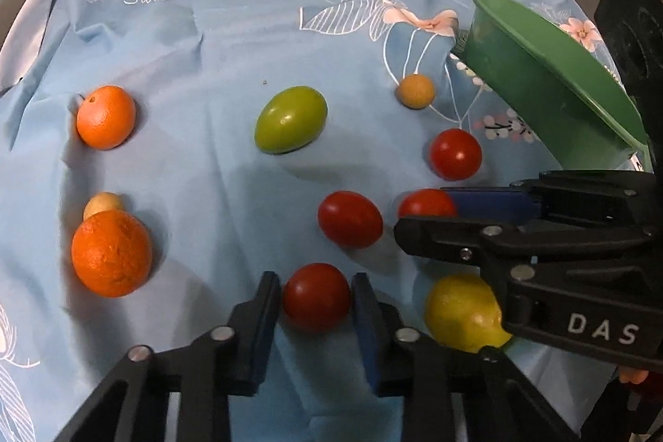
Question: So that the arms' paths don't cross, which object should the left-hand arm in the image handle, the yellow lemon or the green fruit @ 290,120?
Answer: the green fruit

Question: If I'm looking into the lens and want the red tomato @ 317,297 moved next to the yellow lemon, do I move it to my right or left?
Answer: left

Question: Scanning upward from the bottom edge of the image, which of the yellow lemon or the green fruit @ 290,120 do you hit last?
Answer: the green fruit

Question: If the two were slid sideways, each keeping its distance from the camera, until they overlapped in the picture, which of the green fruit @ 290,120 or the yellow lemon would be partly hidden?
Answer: the green fruit

